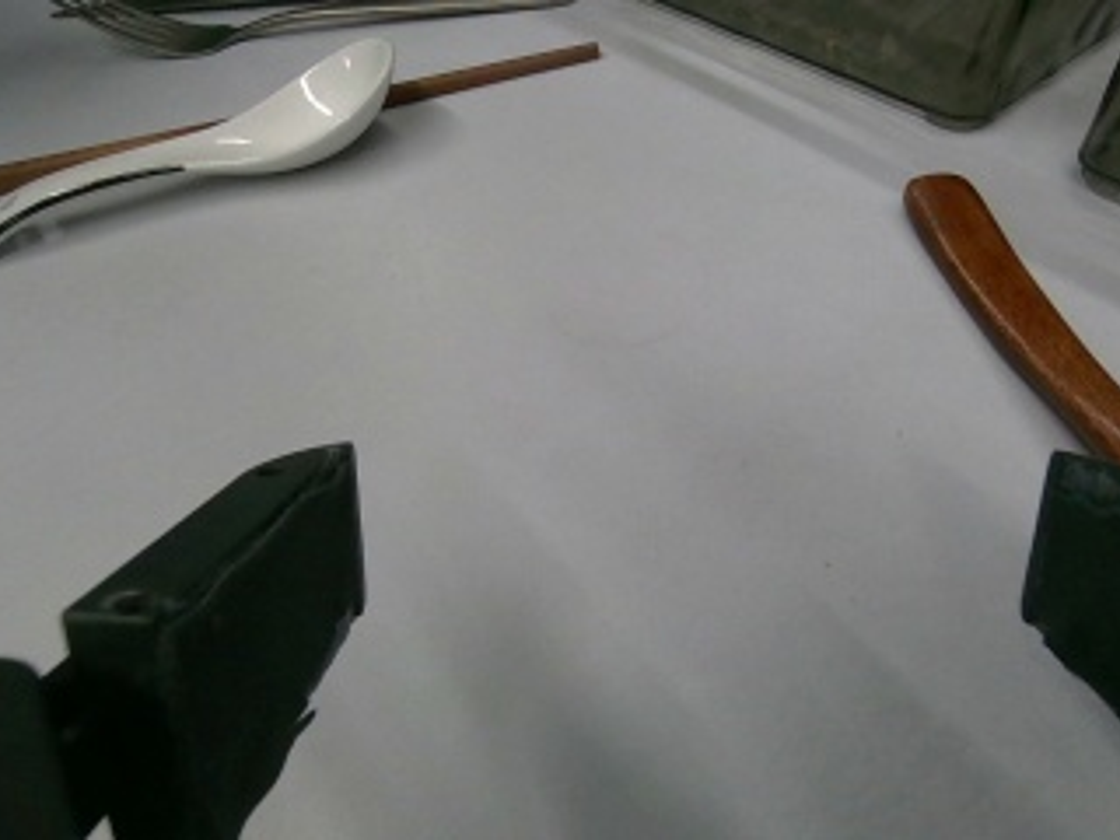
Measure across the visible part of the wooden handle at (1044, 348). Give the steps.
Physical size ≈ 1.2 cm
Edge pixels: (1019, 369), (1069, 330)
Size in the image = √((1069 - 1019)² + (369 - 330)²) = 63 px
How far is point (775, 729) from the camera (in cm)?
11.6
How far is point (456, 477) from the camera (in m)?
0.152
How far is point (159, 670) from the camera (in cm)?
5.4
